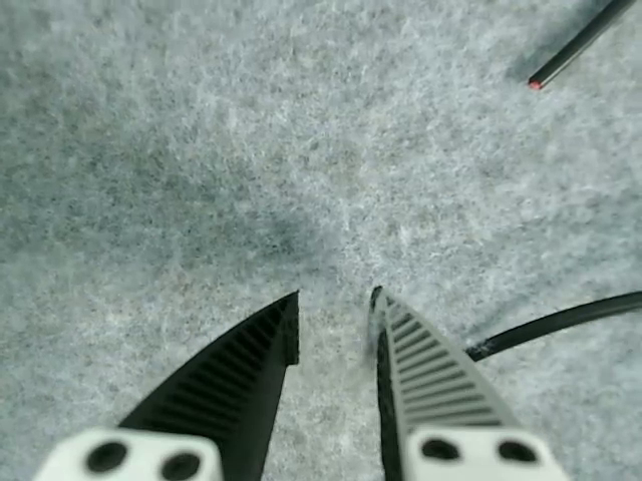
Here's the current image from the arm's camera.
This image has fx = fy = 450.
For the point at (169, 177) versus the point at (4, 432), the deeper object is the point at (4, 432).
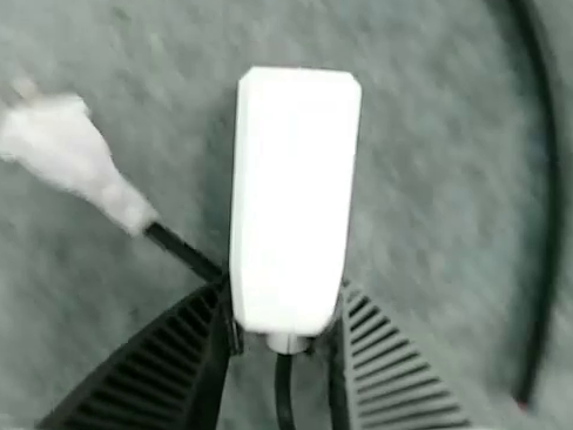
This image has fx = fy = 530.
For the point at (489, 263) versus the point at (21, 405), the deeper object is the point at (21, 405).
